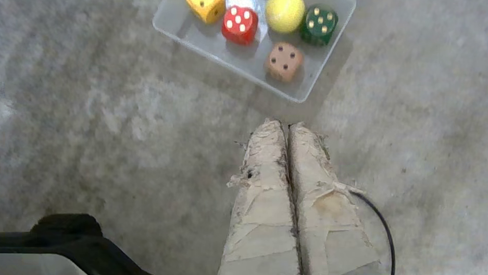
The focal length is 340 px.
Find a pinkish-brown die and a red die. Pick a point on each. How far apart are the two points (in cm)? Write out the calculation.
Pinkish-brown die: at (286, 57), depth ~ 51.9 cm
Red die: at (240, 20), depth ~ 52.2 cm
Gap across the image ~ 9.3 cm
Depth gap = 52.2 - 51.9 = 0.3 cm
Distance = sqrt(gap across the image**2 + depth gap**2) = sqrt(9.3**2 + 0.3**2) = 9.3 cm
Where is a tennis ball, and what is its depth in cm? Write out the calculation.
Pixel: (284, 10)
Opposite edges: (265, 11), (304, 11)
Span in pixels = 304 - 265 = 39 px
Actual span ~ 6.1 cm
Distance = focal length * actual span / span in pixels = 340 * 6.1 / 39 = 53.2 cm
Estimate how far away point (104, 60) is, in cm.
58.7
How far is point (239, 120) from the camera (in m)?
0.574
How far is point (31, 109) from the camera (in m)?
0.594
